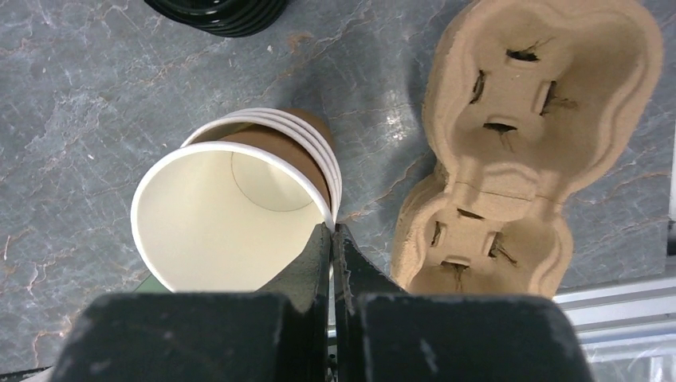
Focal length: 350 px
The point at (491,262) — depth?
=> 261 mm
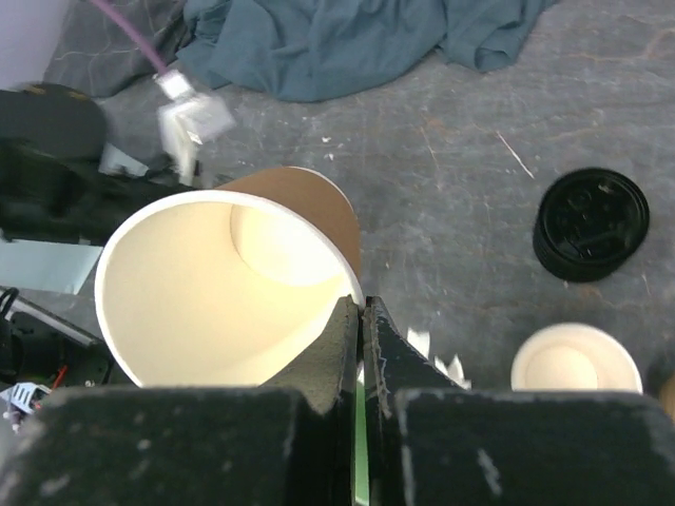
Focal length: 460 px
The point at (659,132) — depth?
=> 450 mm
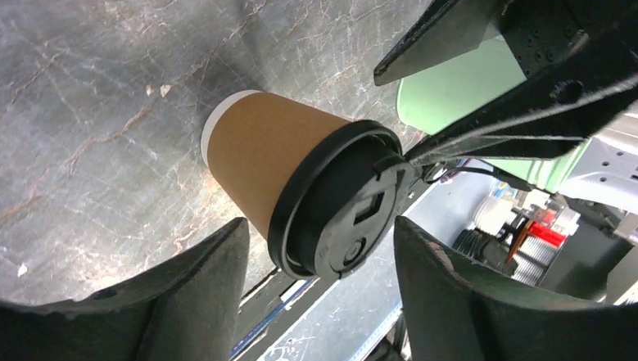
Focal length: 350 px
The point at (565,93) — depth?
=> 128 mm
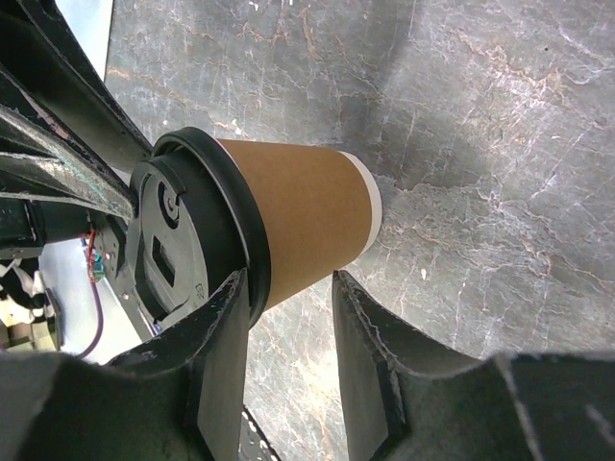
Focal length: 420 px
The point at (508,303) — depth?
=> 177 mm
